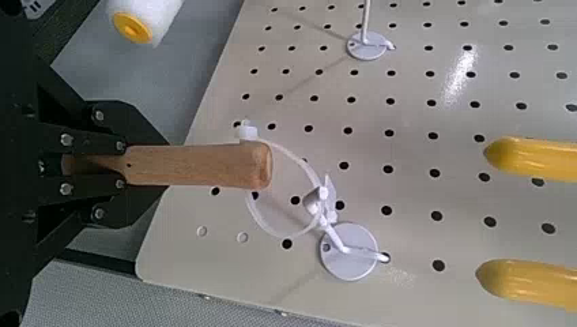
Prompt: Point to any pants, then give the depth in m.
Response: I can't spot any pants.

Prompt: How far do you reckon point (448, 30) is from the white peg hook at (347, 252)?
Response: 0.207m

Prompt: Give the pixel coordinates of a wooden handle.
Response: (191, 164)

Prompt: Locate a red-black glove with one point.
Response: I can't spot any red-black glove.

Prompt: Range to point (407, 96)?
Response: 0.221m

